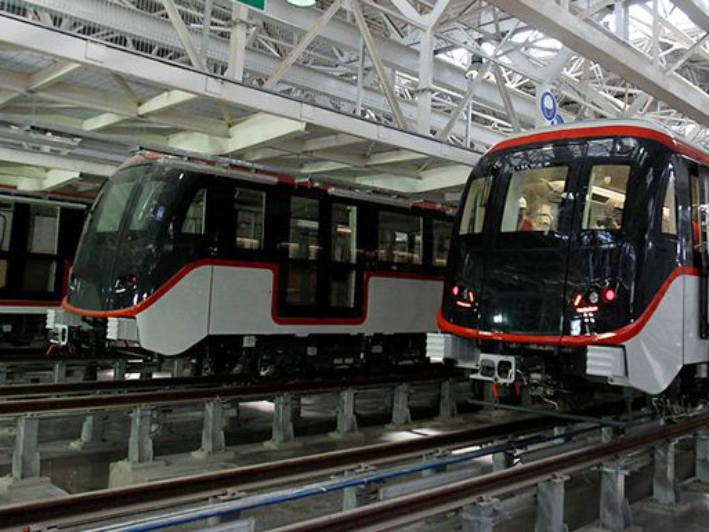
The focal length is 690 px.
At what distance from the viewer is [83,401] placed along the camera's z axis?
23.9ft

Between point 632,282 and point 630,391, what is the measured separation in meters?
1.17

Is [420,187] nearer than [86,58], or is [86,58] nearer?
[86,58]

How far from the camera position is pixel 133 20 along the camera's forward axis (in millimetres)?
9295

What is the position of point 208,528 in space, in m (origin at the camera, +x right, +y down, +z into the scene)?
(-0.78, 1.42, 3.84)

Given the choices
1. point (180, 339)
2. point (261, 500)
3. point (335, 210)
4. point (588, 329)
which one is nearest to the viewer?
point (261, 500)

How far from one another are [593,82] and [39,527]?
567 inches

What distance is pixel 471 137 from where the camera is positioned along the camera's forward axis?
12334 millimetres

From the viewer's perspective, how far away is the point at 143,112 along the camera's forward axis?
8.49 meters

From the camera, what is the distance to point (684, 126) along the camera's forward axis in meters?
18.4

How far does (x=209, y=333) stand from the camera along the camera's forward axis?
7.93m

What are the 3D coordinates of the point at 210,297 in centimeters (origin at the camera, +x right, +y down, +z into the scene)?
(-158, 35, 792)

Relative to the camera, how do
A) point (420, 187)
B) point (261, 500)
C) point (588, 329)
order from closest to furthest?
point (261, 500) → point (588, 329) → point (420, 187)

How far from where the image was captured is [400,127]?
26.8 ft

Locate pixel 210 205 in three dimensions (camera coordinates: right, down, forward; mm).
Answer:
(-1591, -682, 7976)

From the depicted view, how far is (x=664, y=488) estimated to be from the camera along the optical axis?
5562 mm

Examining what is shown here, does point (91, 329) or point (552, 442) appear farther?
point (91, 329)

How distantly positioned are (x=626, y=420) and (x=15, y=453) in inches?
217

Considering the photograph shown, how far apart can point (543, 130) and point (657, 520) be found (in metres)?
3.50

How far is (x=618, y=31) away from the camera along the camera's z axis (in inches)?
308

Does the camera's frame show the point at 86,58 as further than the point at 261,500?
Yes

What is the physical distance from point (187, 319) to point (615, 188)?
4.69 metres

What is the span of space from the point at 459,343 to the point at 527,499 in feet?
5.91
